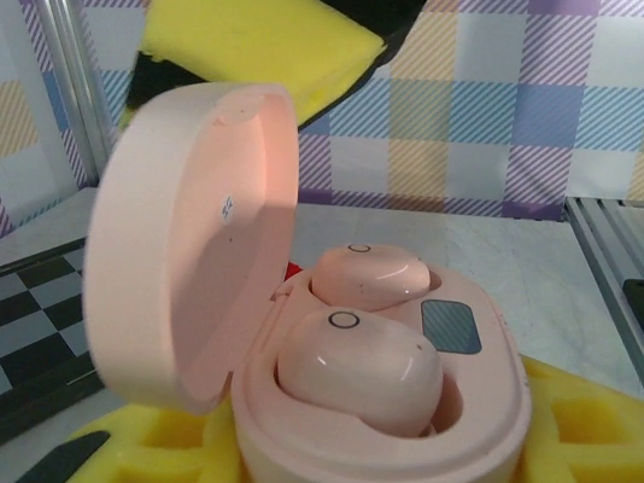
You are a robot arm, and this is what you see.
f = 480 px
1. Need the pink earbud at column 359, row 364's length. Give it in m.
0.022m
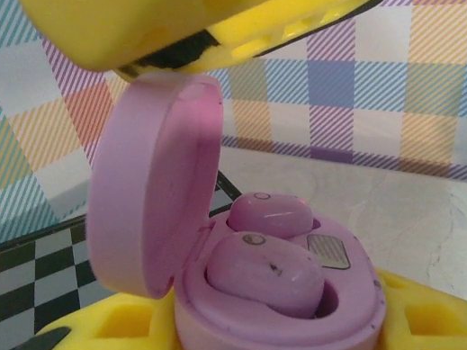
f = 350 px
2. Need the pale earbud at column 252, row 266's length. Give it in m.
0.021m
